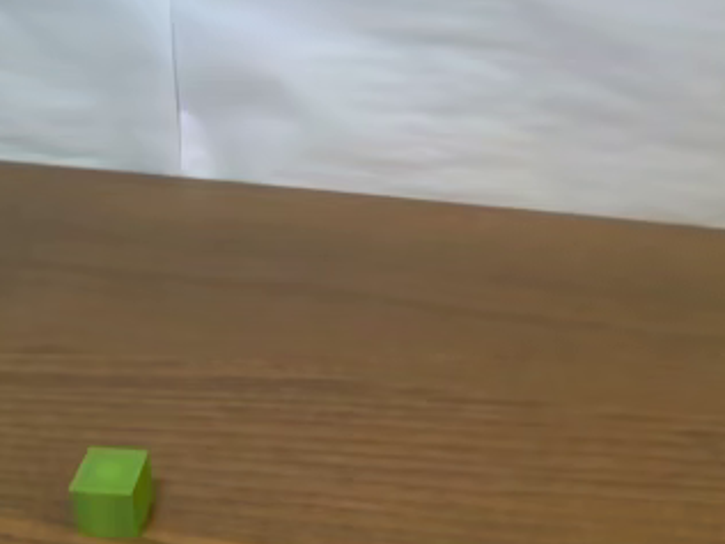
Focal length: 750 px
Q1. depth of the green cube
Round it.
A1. 30cm

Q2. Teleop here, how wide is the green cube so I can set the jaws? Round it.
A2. 3cm

